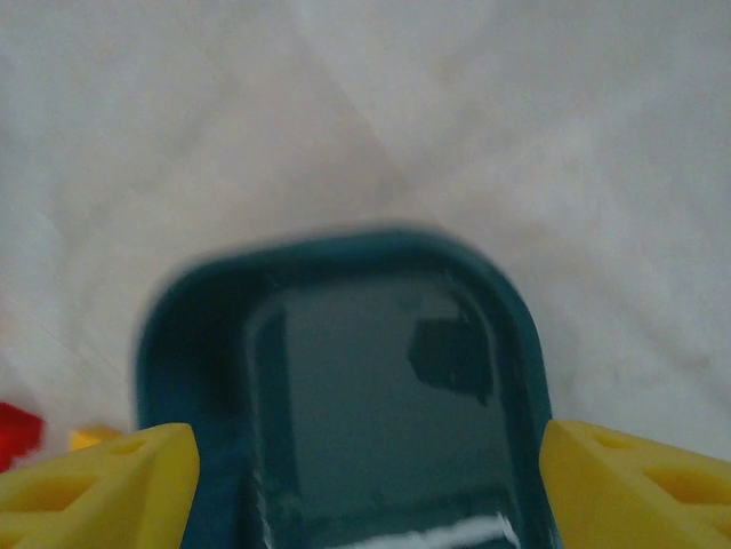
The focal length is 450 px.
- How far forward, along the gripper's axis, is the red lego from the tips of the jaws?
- ~14.3 cm
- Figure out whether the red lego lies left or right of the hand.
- Left
